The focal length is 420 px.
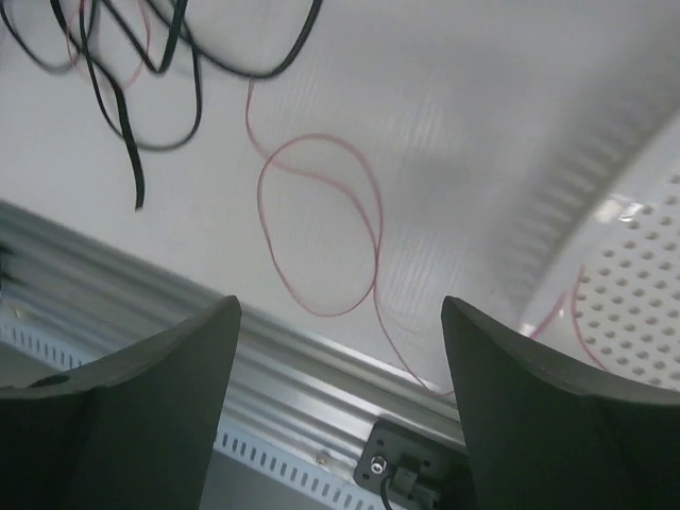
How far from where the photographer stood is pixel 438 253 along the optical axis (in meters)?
0.292

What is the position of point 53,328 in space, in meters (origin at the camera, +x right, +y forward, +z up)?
(-0.301, 0.430, -0.072)

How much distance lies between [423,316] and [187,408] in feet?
0.755

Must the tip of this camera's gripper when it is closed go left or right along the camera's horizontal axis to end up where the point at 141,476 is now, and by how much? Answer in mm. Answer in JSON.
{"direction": "left", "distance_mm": 37}

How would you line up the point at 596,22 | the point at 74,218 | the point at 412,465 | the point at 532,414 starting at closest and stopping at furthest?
the point at 532,414, the point at 596,22, the point at 412,465, the point at 74,218

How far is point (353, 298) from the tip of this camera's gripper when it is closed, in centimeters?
17.2

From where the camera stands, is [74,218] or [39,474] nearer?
[39,474]

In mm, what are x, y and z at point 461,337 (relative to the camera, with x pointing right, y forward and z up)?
(37, 126, -23)

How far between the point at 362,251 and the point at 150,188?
188mm

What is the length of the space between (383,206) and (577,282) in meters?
0.136

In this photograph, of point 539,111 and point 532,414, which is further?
point 539,111

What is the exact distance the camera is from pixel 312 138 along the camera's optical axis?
0.294m

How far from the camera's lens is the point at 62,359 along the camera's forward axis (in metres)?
0.439

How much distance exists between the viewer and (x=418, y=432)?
1.112 feet

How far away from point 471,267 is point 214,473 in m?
0.336

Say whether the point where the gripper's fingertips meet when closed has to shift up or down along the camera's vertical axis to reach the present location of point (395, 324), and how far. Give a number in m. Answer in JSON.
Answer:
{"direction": "down", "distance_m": 0.031}

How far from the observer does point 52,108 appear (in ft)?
1.155

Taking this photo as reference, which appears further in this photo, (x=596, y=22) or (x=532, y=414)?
(x=596, y=22)

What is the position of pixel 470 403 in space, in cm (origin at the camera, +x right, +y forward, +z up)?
(3.6, 11.7, -4.0)

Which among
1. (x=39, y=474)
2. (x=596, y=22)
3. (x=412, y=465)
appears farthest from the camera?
(x=412, y=465)

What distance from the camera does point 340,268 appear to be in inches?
12.46

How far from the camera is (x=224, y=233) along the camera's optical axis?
33.7 cm

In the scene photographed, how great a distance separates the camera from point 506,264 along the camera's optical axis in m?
0.280

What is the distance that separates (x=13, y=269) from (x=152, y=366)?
1.484 feet

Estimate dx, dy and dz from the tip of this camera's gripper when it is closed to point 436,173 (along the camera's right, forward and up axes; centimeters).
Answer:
(6.5, 12.7, 7.5)

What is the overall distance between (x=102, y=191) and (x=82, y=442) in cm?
35.7

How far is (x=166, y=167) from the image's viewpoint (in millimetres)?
335
